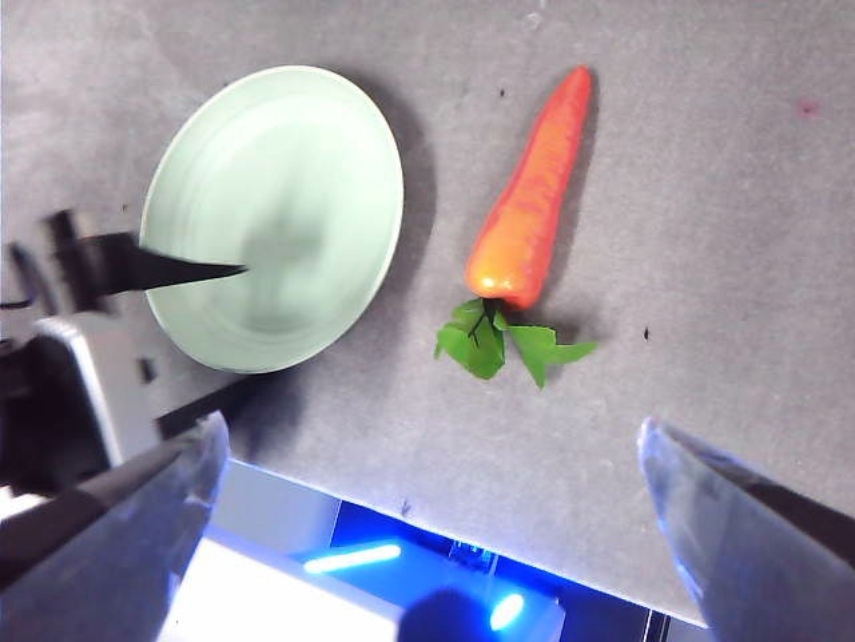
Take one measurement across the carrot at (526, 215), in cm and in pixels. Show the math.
Actual size ≈ 13.3 cm
Edges: (497, 297), (579, 67)
Size in the image = √((579 - 497)² + (297 - 67)²) = 244 px
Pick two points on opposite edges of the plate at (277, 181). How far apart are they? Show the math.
Actual size ≈ 19.6 cm
Edges: (222, 368), (321, 70)
Size in the image = √((321 - 222)² + (368 - 70)²) = 314 px
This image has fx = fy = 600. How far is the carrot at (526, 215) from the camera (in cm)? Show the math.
Depth = focal length · actual size / size in the image = 600 · 13.3 / 244 = 32.7 cm
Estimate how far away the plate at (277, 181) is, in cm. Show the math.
Depth = focal length · actual size / size in the image = 600 · 19.6 / 314 = 37.5 cm
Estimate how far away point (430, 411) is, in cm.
34.4
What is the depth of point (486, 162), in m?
0.354
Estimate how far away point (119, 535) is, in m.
0.074
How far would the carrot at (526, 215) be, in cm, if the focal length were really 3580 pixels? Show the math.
Depth = focal length · actual size / size in the image = 3580 · 13.3 / 244 = 195.1 cm
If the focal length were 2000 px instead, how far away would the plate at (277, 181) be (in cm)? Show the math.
Depth = focal length · actual size / size in the image = 2000 · 19.6 / 314 = 124.8 cm
